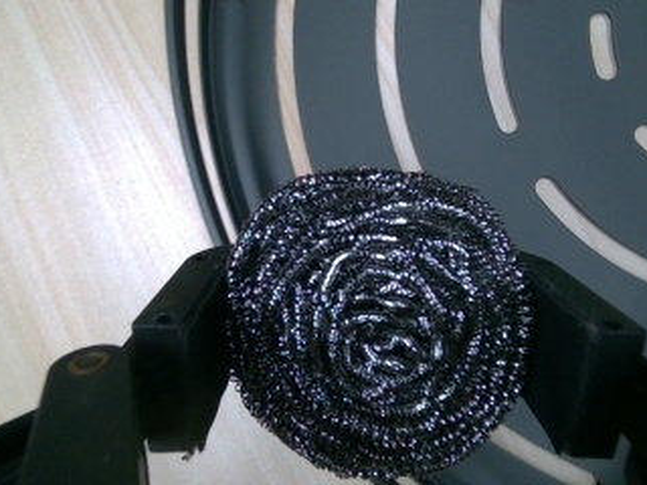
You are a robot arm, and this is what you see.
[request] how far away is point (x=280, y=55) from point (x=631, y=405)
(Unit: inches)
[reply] The straight-line distance between point (x=631, y=405) and point (x=280, y=55) is 6.3 in.
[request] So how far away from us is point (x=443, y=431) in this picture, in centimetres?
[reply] From where the picture was taken, point (x=443, y=431) is about 6.9 cm away.
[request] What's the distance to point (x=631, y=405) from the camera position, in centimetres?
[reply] Looking through the camera, point (x=631, y=405) is about 6.6 cm away.
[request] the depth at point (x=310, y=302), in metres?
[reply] Point (x=310, y=302) is at a depth of 0.069 m.
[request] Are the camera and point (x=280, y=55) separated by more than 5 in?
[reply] yep
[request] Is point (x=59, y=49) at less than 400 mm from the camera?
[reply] yep
